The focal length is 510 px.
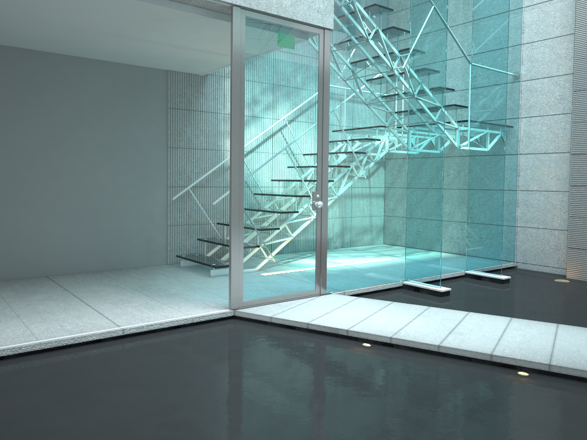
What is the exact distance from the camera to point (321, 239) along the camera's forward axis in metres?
3.93

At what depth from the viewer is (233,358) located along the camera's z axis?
269 centimetres

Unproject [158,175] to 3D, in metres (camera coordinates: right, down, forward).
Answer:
(-1.38, -0.27, 5.18)

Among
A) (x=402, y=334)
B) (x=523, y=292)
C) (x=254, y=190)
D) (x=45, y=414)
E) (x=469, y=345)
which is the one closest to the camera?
(x=45, y=414)

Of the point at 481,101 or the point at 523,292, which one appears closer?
the point at 523,292

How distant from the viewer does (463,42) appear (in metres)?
4.95

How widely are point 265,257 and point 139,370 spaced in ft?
4.35

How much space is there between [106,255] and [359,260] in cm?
245

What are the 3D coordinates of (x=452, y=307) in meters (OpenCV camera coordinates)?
(1.21, 0.80, 3.85)

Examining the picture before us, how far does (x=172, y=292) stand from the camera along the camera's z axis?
3980 mm

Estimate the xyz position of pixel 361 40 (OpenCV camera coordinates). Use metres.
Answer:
(0.55, -1.31, 4.11)

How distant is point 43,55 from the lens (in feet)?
14.7

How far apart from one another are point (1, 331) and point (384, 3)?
3683 millimetres

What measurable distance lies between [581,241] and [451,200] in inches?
53.4

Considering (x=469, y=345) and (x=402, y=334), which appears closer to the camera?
(x=469, y=345)

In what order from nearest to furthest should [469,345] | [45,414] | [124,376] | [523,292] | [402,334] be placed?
1. [45,414]
2. [124,376]
3. [469,345]
4. [402,334]
5. [523,292]

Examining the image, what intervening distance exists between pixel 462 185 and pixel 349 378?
314 centimetres

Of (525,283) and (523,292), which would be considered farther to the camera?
(525,283)

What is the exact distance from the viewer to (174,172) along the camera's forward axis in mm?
5278

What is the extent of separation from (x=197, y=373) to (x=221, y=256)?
10.5 feet

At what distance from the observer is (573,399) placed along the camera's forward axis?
2.24 m

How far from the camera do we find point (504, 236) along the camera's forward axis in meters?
5.55

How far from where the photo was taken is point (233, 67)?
338cm
